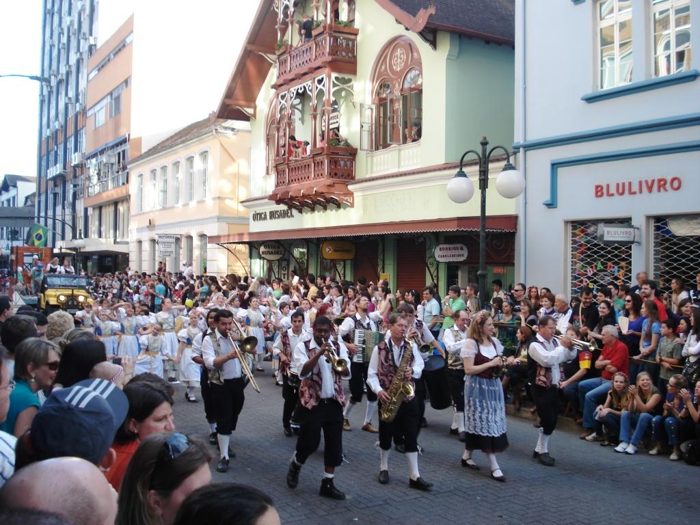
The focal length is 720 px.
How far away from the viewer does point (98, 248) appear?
147ft

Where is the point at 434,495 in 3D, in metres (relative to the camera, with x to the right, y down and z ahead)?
(0.89, 2.45, 7.60)

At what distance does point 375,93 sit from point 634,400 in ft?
45.9

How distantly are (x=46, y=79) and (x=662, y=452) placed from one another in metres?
20.1

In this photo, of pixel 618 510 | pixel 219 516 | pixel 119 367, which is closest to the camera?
pixel 219 516

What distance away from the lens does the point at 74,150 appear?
58594 mm

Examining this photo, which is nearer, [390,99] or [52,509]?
[52,509]

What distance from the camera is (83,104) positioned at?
2240 inches

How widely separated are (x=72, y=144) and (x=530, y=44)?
5124 centimetres

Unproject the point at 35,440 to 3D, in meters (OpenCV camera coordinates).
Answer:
(-1.28, 0.73, 2.95)

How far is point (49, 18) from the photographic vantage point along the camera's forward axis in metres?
70.9

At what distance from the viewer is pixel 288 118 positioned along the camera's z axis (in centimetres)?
2458

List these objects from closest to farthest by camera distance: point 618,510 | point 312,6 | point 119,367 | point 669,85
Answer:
point 119,367, point 618,510, point 669,85, point 312,6

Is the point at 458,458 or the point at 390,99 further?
the point at 390,99

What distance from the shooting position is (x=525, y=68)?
16.4m

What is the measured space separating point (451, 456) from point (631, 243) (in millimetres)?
6919

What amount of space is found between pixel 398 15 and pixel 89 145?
3753 cm

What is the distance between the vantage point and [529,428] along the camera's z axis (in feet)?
36.3

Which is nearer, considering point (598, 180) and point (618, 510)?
point (618, 510)

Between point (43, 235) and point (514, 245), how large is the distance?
1982 cm

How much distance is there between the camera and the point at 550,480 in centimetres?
823

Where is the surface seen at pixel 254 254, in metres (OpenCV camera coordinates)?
(-3.86, -0.32, 29.22)

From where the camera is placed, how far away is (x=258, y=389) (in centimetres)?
970
